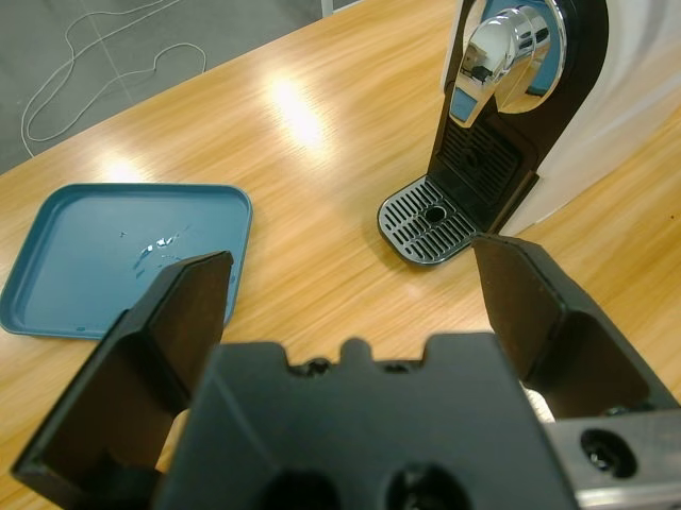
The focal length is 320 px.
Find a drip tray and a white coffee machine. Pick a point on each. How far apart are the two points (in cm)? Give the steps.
Drip tray: at (421, 223), depth ≈ 29.4 cm
White coffee machine: at (557, 85), depth ≈ 15.7 cm
Difference across the image ≈ 5.9 cm
Depth difference = 29.4 − 15.7 = 13.7 cm
Distance = √(difference across the image² + depth difference²) = √(5.9² + 13.7²) = 14.9 cm
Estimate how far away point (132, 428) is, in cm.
7.2
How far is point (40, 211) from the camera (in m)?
0.338
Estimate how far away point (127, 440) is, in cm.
7.0
